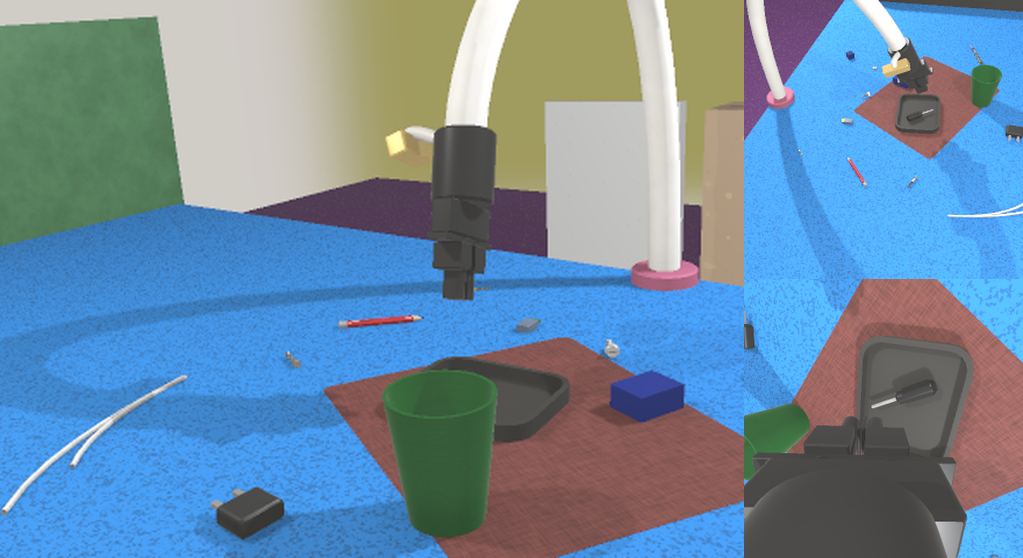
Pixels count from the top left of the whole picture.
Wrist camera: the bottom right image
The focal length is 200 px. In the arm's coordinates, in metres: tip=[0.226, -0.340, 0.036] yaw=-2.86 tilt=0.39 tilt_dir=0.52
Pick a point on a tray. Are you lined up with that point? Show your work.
Tray: pixel (909, 369)
Going straight down, the gripper lands at: (896, 395)
Gap right in the picture ≈ 0.008 m
Gap up in the picture ≈ 0.029 m
Picture right, in the arm's axes = (cos(yaw), sin(yaw)) = (cos(-2.86), sin(-2.86)) = (-0.961, -0.278)
Picture up, in the arm's axes = (-sin(yaw), cos(yaw)) = (0.278, -0.961)
Move = gap right × picture right + gap up × picture up = 0.008 × (-0.961, -0.278) + 0.029 × (0.278, -0.961) = (0.000, -0.030) m
New position = tip + move = (0.226, -0.340) + (0.000, -0.030) = (0.226, -0.370) m
Distance to move = √(0.000² + (-0.030)²) = 0.030 m
Lined up (within 0.02 m)? 0.030 ≥ 0.02, so no
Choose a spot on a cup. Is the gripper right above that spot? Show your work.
Cup: pixel (761, 434)
Going straight down, the gripper lands at: (896, 395)
Gap right in the picture ≈ -0.154 m
Gap up in the picture ≈ -0.054 m
Picture right, in the arm's axes = (cos(yaw), sin(yaw)) = (cos(-2.86), sin(-2.86)) = (-0.961, -0.278)
Picture up, in the arm's axes = (-sin(yaw), cos(yaw)) = (0.278, -0.961)
Move = gap right × picture right + gap up × picture up = -0.154 × (-0.961, -0.278) + (-0.054) × (0.278, -0.961) = (0.133, 0.095) m
New position = tip + move = (0.226, -0.340) + (0.133, 0.095) = (0.359, -0.245) m
Distance to move = √(0.133² + 0.095²) = 0.163 m
Lined up (within 0.02 m)? 0.163 ≥ 0.02, so no
